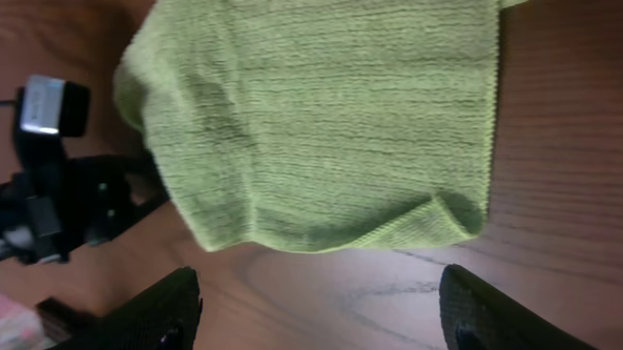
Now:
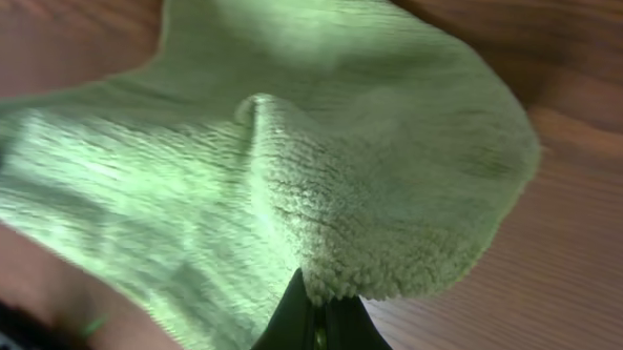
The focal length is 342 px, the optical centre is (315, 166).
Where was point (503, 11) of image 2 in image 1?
out of view
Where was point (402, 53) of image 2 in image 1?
out of view
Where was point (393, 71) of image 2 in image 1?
out of view
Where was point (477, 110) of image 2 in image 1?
out of view
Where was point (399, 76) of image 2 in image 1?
out of view
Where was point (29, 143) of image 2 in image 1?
out of view
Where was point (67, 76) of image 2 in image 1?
hidden
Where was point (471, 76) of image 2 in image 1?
out of view
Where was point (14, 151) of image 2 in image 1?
out of view
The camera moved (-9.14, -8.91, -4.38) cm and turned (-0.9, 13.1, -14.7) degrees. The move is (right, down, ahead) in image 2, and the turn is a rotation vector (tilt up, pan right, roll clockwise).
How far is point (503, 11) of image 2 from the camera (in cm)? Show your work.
Same point in image 1: out of view, so can't triangulate
Depth ≈ 20.3 cm
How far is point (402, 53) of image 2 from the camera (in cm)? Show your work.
Same point in image 1: out of view, so can't triangulate
Depth ≈ 22.1 cm
